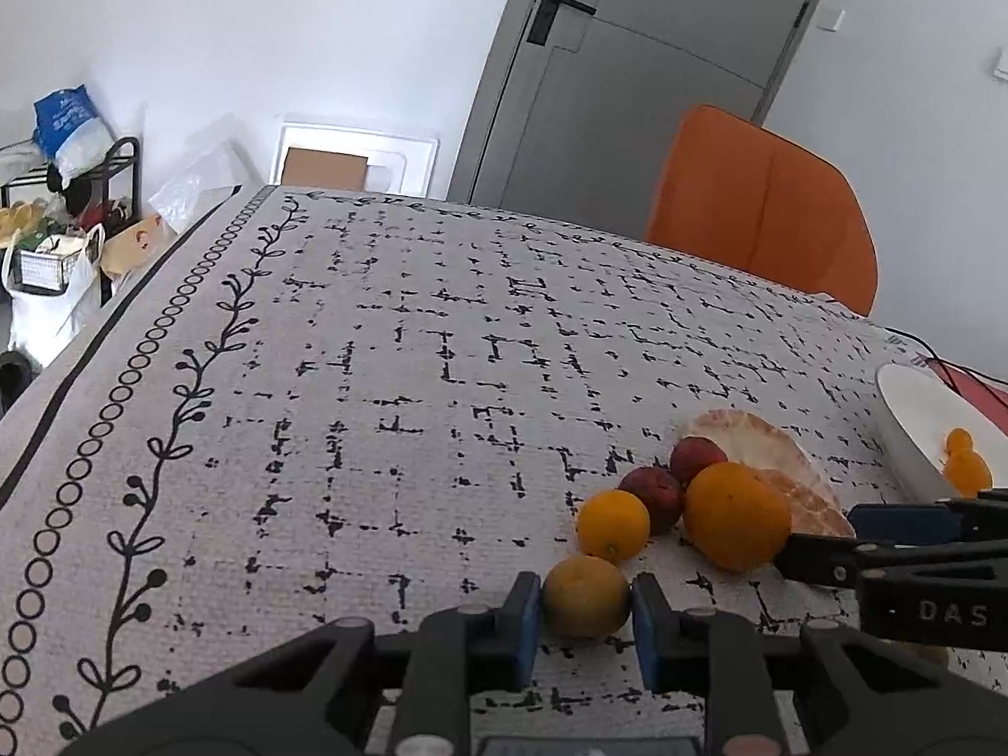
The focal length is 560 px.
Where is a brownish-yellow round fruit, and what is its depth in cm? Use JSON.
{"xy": [584, 595], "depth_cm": 14.1}
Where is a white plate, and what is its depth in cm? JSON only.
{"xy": [917, 412], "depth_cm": 38.0}
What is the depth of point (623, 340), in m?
0.316
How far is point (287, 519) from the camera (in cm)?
15.7
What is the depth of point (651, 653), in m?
0.101
